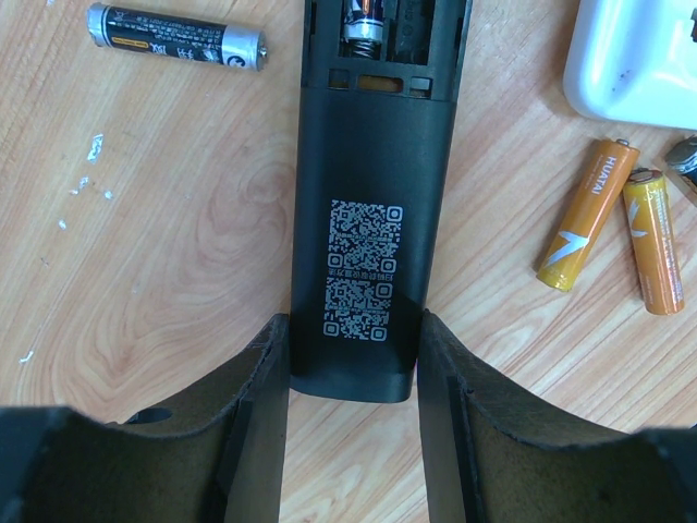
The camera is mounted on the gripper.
i need the depth for point x=614, y=277
Report lengths in centimetres. Round it.
14 cm
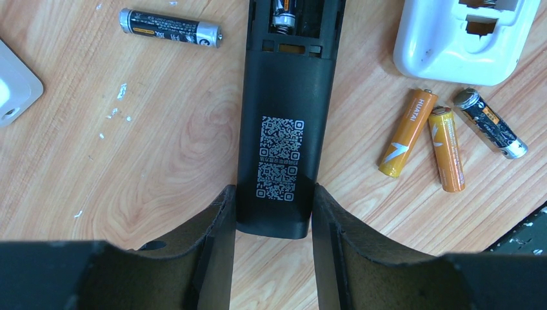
i need the depth for point x=367, y=147
Report lengths in centimetres. Round it.
14 cm
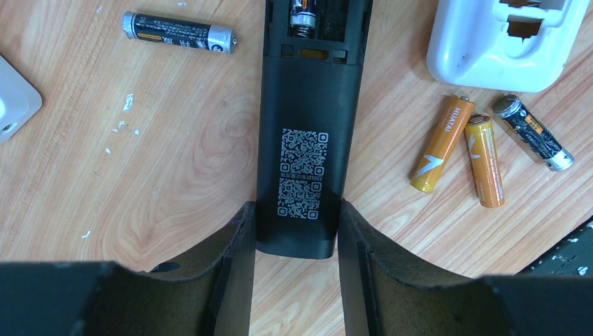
i need the depth for point x=473, y=86
Report lengths in centimetres. Round it.
11 cm
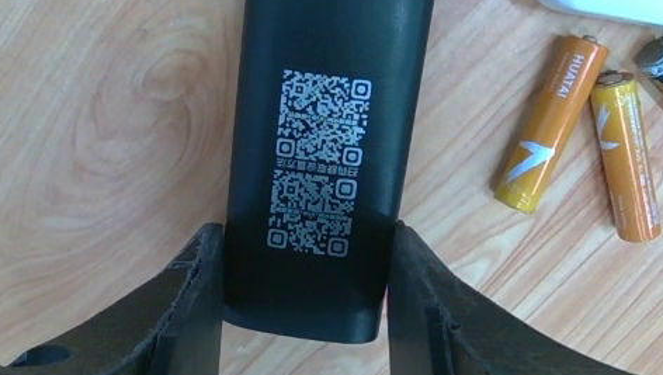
i need the depth for point x=249, y=236
Report lengths in centimetres. Round it.
13 cm
